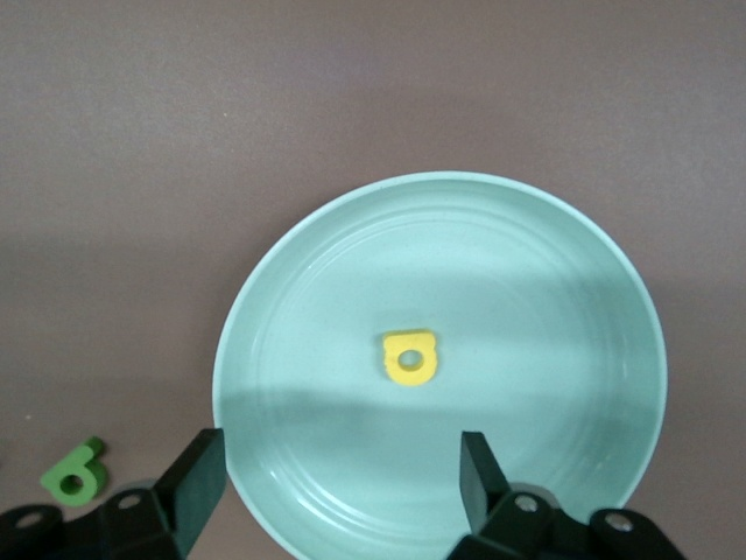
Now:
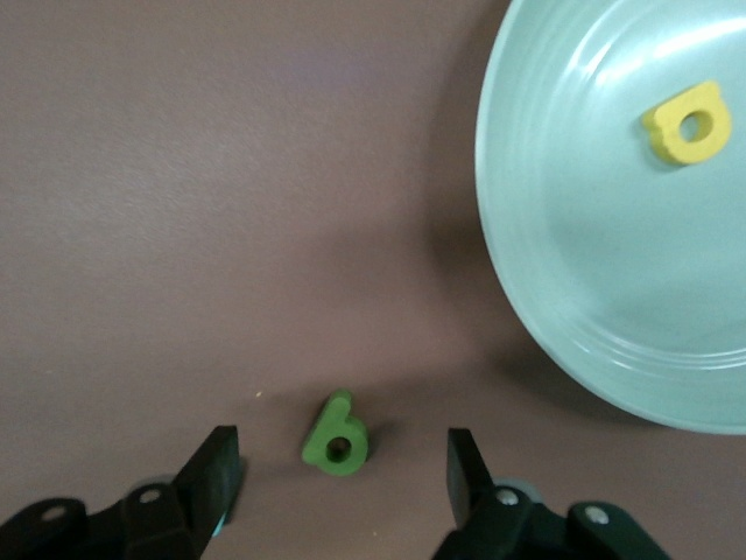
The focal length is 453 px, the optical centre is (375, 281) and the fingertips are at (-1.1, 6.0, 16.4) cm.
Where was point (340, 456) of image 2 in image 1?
[72, 490]
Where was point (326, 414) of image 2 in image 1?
[71, 455]
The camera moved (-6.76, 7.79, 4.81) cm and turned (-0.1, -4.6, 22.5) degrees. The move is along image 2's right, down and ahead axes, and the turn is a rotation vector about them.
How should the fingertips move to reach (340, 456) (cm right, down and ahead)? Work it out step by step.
In image 1: (72, 490)
Lens distortion: small
Without the rotation = (72, 490) rotated by (0.1, 4.6, -22.5) degrees = (218, 570)
Shift in x = 218 - 340 = -122 px
Pixels from centre = 218 - 375 = -157 px
Depth = (focal length * move right - pixels from centre * move ahead) / shift = (453 * (-6.76) - (-157) * 4.81) / (-122) = (-3062.28 - (-755.17)) / (-122) = -2307.11 / (-122) = 18.9 cm
Right of the camera = (x - centre x) * depth / focal length = (340 - 375) * 18.9 / 453 = -1.5 cm
Down from the camera = (y - centre y) * depth / focal length = (456 - 281) * 18.9 / 453 = 7.3 cm
Offset = (right, down, depth) - fingertips = (-1.5, 7.3, 18.9) - (-1.1, 6.0, 16.4) = (-0.4, 1.3, 2.5) cm
Would closing now pinch that exact spot? no
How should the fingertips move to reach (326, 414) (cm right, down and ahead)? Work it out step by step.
In image 1: (71, 455)
Lens distortion: small
Without the rotation = (71, 455) rotated by (0.1, 4.6, -22.5) degrees = (204, 539)
Shift in y = 539 - 414 = 125 px
Pixels from centre = 539 - 281 = 258 px
Depth = (focal length * move down - pixels from centre * move ahead) / shift = (453 * 7.79 - 258 * 4.81) / 125 = (3528.87 - 1240.98) / 125 = 2287.89 / 125 = 18.3 cm
Right of the camera = (x - centre x) * depth / focal length = (326 - 375) * 18.3 / 453 = -2.0 cm
Down from the camera = (y - centre y) * depth / focal length = (414 - 281) * 18.3 / 453 = 5.4 cm
Offset = (right, down, depth) - fingertips = (-2.0, 5.4, 18.3) - (-1.1, 6.0, 16.4) = (-0.9, -0.6, 1.9) cm
Would closing now pinch that exact spot? no
